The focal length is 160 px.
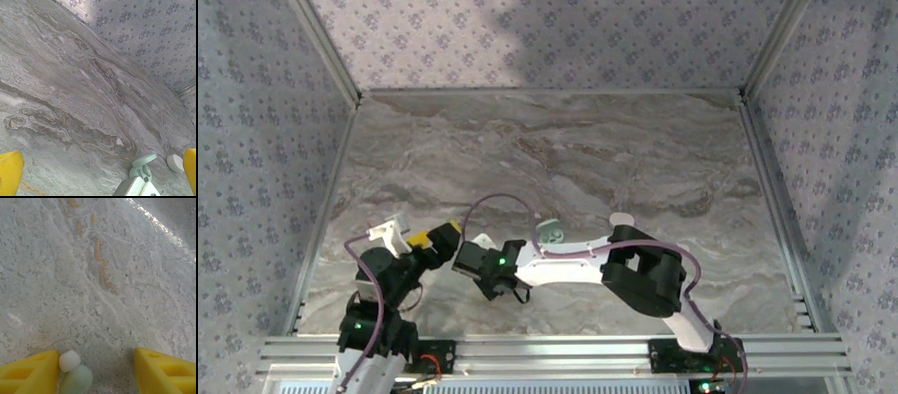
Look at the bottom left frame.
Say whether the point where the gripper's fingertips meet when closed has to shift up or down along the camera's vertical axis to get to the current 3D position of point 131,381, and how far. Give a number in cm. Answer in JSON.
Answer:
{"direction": "down", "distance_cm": 1.7}

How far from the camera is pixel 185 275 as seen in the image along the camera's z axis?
0.10 meters

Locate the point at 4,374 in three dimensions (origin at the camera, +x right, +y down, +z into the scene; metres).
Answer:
(-0.039, 0.032, 0.064)

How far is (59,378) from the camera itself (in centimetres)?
9.3

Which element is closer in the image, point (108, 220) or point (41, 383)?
point (41, 383)

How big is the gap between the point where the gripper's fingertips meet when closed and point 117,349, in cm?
1.3

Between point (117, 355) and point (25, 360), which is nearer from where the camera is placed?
point (25, 360)

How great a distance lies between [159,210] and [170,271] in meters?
0.04

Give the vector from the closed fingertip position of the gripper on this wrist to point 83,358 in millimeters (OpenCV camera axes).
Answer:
(-9, 2, 2)

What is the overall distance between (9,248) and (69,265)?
0.117ft

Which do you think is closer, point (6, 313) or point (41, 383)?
point (41, 383)

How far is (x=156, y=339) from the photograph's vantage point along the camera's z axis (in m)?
0.10

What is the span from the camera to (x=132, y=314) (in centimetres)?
9.5

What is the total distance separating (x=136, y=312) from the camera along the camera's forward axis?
0.10 meters

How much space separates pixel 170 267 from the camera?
95 mm

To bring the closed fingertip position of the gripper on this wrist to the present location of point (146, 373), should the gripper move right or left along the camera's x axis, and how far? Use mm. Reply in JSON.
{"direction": "right", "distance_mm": 23}

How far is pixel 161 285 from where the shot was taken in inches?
3.74

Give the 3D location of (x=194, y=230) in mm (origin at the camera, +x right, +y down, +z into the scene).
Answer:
(57, -39, 94)

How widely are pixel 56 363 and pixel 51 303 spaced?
1.31 inches

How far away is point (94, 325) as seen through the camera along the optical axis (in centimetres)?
9.4

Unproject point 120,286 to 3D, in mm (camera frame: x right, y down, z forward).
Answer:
(13, -6, 94)

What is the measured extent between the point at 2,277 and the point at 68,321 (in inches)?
1.79

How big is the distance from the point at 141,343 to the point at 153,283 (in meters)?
0.04

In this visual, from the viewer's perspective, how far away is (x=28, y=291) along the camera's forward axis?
0.09 metres
